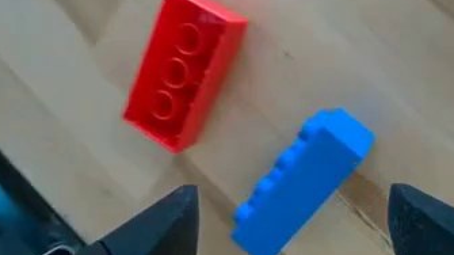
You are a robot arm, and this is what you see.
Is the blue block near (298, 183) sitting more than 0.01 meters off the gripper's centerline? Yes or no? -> Yes
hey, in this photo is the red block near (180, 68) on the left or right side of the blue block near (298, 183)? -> Left
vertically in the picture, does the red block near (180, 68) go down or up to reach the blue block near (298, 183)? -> Down
